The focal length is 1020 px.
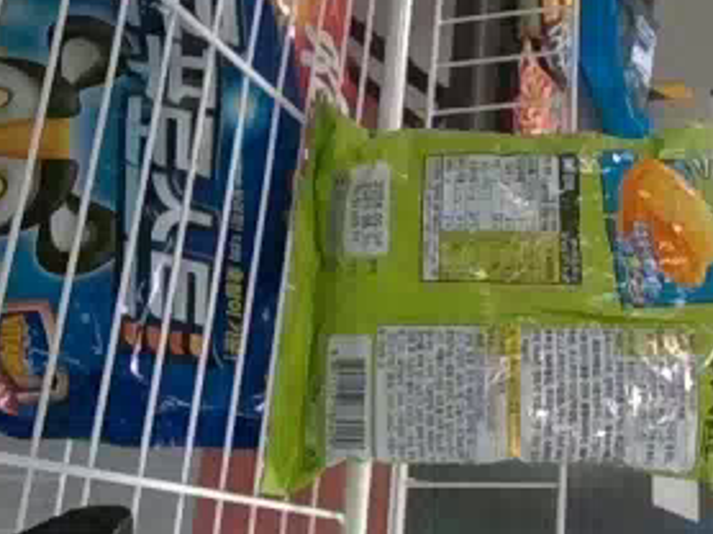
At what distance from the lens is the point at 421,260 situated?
40.6 cm

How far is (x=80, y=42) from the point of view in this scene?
46.1cm

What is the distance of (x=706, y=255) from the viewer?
1.315ft

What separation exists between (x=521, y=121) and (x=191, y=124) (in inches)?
33.17

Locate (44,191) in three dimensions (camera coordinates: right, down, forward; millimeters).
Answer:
(-127, -32, 449)

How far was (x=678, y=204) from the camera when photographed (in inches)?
16.02

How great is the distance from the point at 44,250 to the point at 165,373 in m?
0.071

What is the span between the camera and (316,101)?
17.77 inches

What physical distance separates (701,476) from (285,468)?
165 mm

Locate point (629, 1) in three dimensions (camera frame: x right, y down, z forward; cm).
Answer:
(47.9, -47.0, 172.0)

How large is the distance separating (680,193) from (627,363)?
0.255 ft

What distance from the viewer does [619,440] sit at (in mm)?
386

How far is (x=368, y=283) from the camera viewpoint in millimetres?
409

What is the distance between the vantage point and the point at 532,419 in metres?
0.387

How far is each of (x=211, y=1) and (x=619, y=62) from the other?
131.8cm

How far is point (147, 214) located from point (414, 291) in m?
0.121

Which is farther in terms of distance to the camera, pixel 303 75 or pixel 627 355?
pixel 303 75

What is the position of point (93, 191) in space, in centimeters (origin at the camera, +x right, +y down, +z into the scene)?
(-10.7, -3.2, 44.7)

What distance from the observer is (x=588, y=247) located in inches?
15.75
